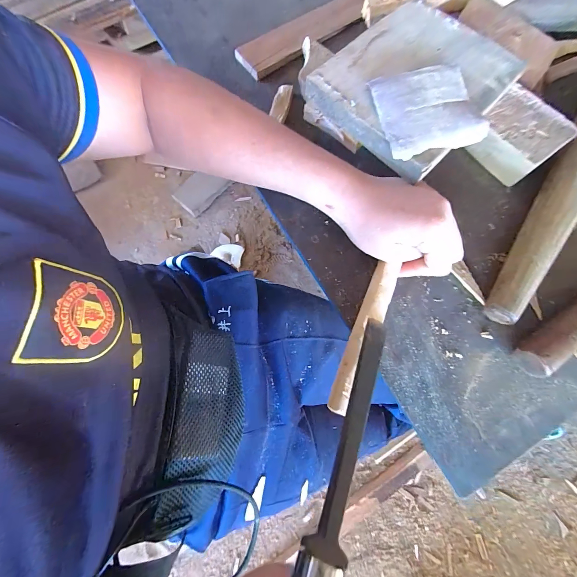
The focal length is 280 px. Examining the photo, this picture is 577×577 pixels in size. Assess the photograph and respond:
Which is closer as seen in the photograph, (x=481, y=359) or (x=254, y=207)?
(x=481, y=359)

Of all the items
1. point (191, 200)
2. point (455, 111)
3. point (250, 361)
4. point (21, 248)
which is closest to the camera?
point (21, 248)

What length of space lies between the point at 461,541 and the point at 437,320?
0.96 m

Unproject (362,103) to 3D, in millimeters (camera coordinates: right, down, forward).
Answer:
(67, -168, 260)

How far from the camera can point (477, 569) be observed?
2.663ft

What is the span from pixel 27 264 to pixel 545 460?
4.292 ft

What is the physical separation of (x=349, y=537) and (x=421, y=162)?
3.394ft

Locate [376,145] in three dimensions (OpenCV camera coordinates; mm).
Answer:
(82, -132, 264)

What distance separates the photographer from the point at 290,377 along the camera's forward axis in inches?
17.08

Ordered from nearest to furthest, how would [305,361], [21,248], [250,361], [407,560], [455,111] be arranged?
1. [21,248]
2. [455,111]
3. [250,361]
4. [305,361]
5. [407,560]

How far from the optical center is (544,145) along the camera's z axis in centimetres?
28.3

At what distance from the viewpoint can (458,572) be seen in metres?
0.81

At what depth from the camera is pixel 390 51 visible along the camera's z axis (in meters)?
0.27

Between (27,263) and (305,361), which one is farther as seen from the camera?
(305,361)

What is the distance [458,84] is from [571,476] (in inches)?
47.10

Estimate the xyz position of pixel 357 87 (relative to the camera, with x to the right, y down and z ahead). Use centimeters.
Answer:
(6.5, -18.8, 26.5)

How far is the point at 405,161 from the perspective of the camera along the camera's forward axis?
247mm

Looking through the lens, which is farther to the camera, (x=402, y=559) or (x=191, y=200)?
(x=191, y=200)

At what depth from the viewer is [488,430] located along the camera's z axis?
256 millimetres

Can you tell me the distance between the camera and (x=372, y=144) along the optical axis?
10.51 inches

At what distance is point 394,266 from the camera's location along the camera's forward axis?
0.895 ft

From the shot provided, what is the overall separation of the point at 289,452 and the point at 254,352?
172 millimetres

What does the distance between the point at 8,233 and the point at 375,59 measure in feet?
1.08
